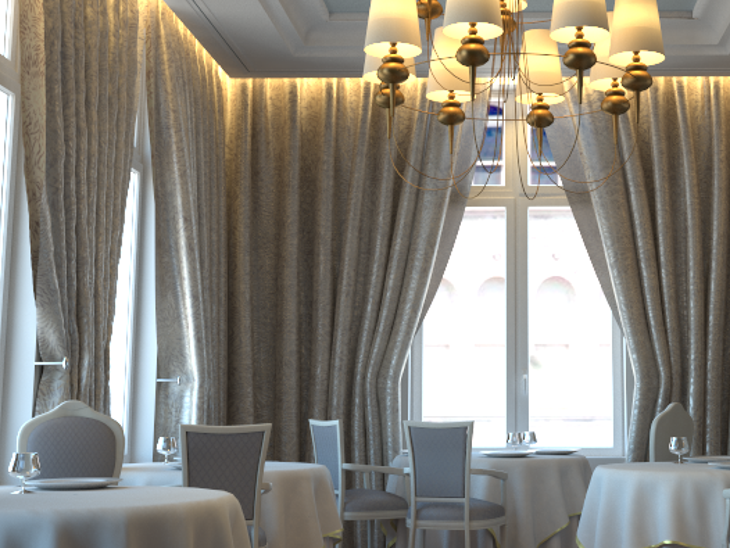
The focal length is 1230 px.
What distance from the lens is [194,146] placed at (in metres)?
9.67

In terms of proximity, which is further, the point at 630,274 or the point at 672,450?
the point at 630,274

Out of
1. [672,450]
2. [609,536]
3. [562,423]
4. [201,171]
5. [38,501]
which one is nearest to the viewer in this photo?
[38,501]

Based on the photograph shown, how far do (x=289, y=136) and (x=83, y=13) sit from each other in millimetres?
3458

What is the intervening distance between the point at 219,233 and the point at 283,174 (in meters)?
0.78

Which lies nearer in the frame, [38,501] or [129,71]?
[38,501]

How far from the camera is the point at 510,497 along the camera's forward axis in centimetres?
871

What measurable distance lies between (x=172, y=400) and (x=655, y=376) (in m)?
3.91

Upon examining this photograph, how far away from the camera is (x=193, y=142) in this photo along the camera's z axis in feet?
31.7

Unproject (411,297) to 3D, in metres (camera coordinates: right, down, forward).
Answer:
(0.40, 0.20, 10.41)

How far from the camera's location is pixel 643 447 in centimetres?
1005

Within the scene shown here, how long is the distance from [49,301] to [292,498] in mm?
1786

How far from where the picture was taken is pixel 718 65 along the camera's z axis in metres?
10.1

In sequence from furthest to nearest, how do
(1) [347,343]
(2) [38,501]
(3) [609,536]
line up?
(1) [347,343] → (3) [609,536] → (2) [38,501]

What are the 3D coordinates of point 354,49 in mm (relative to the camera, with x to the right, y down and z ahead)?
(-85, -1853, 10129)

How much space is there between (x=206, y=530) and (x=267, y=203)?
6.28 m

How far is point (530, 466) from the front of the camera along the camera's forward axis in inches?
344

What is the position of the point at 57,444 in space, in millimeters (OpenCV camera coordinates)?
(-1503, 836, 6313)

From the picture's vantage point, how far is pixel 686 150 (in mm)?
10396

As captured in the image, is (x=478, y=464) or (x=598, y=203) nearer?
(x=478, y=464)

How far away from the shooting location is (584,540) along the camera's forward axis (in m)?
7.46

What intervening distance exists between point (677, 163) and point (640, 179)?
438mm

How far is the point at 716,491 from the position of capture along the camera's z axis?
22.2 ft
